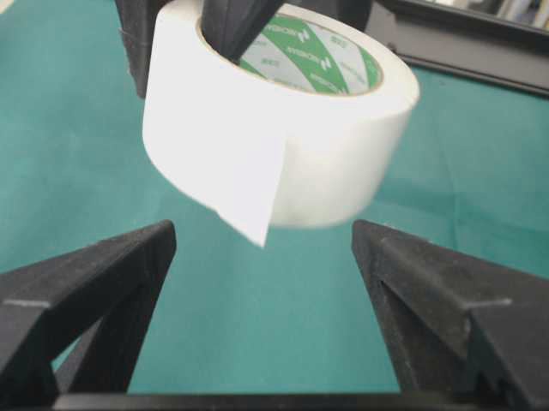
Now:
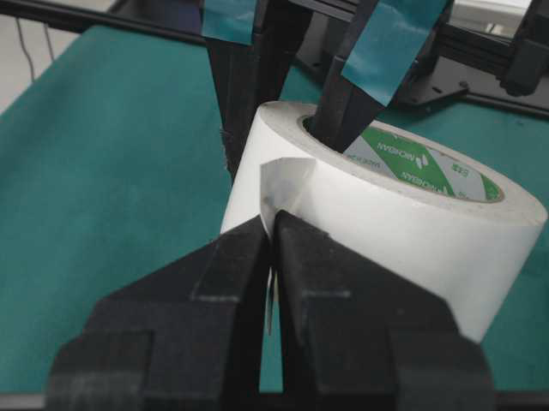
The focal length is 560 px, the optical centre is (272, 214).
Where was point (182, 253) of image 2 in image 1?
[121, 195]
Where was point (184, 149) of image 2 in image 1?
[123, 101]
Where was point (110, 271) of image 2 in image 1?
[51, 210]
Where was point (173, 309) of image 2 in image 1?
on the gripper
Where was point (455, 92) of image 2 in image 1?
hidden
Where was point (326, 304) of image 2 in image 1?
on the gripper
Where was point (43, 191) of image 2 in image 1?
out of view
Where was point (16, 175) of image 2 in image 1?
out of view
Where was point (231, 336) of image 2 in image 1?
on the gripper
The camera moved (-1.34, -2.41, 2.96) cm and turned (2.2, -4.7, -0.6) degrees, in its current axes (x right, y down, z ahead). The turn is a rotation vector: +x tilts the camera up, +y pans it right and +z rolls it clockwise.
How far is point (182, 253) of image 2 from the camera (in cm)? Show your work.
Match in image 1: (121, 195)
Lens distortion: small
With the camera's turn undone = (121, 195) rotated by (-2.2, 4.7, 0.6) degrees = (169, 215)
Parallax in y = 215 - 253 = -38 px
Pixels from centre = 215 - 214 = 1 px
Depth = (focal length * move down - pixels from centre * move ahead) / parallax = (560 * (-2.41) - 1 * 2.96) / (-38) = (-1349.6 - 2.96) / (-38) = -1352.56 / (-38) = 35.6 cm
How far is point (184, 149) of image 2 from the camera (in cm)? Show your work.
Match in image 1: (123, 101)
Lens distortion: small
With the camera's turn undone = (123, 101) rotated by (-2.2, 4.7, 0.6) degrees = (173, 124)
Parallax in y = 124 - 149 = -25 px
Pixels from centre = 124 - 214 = -90 px
Depth = (focal length * move down - pixels from centre * move ahead) / parallax = (560 * (-2.41) - (-90) * 2.96) / (-25) = (-1349.6 - (-266.4)) / (-25) = -1083.2 / (-25) = 43.3 cm
